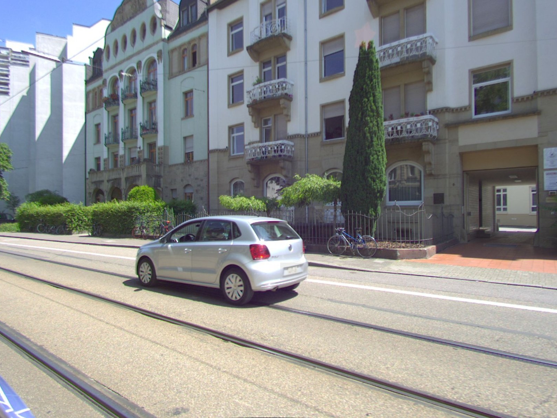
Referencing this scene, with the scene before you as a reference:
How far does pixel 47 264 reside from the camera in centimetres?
1067

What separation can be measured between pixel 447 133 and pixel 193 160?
1753 cm

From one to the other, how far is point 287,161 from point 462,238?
31.6 feet

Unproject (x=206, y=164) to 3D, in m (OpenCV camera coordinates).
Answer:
(-5.29, -3.19, 25.28)

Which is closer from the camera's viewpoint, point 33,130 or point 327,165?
point 327,165

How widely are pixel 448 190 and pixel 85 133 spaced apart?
4224 cm

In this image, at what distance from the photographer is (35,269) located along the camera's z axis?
31.4 ft

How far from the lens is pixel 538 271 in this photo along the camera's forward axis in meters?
8.80

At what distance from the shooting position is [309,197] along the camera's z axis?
13855 mm

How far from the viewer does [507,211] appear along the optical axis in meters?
35.1

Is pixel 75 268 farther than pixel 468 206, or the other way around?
pixel 468 206

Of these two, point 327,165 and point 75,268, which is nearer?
point 75,268

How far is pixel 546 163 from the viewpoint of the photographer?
43.8 feet

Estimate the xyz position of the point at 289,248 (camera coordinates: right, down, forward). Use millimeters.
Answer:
(151, 555, 5070)

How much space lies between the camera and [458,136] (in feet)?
49.6

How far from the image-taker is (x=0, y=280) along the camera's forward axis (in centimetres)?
778

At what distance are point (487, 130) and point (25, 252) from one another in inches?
793

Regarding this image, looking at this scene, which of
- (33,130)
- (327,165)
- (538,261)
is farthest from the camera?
(33,130)

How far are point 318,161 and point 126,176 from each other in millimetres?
17072

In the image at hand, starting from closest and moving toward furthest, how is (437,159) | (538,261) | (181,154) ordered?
(538,261) → (437,159) → (181,154)

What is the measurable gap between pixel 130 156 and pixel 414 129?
83.0 feet

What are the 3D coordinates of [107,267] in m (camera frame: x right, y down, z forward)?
(-4.96, 1.65, 9.94)

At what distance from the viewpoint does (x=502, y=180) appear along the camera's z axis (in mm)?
20671
